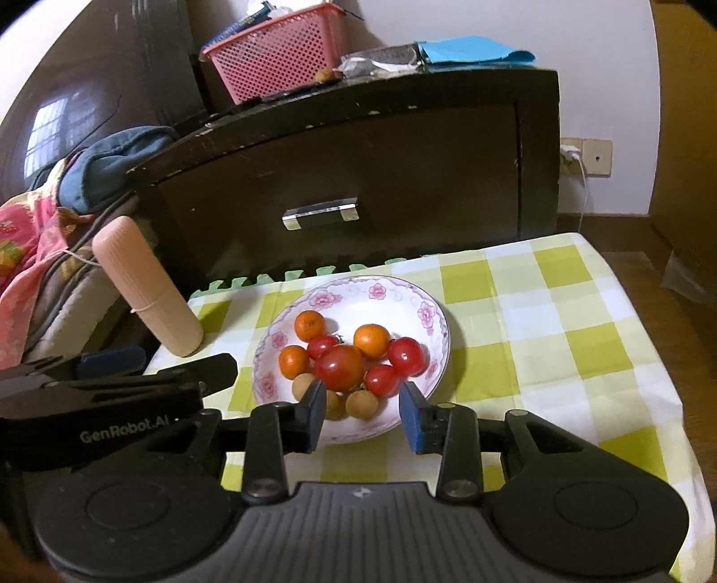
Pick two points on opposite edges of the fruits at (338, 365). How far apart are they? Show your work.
Physical span ≈ 3.9 cm
Endpoints: (325, 352), (358, 385)
Span in pixels = √((358 - 325)² + (385 - 352)²) = 47 px
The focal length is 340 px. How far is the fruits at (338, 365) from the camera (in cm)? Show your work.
Depth = focal length × physical span / span in pixels = 340 × 3.9 / 47 = 28.2 cm
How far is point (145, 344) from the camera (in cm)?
41.2
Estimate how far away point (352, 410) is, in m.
0.26
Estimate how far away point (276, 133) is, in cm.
31.0
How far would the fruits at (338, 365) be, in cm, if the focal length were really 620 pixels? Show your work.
Depth = focal length × physical span / span in pixels = 620 × 3.9 / 47 = 51.4 cm
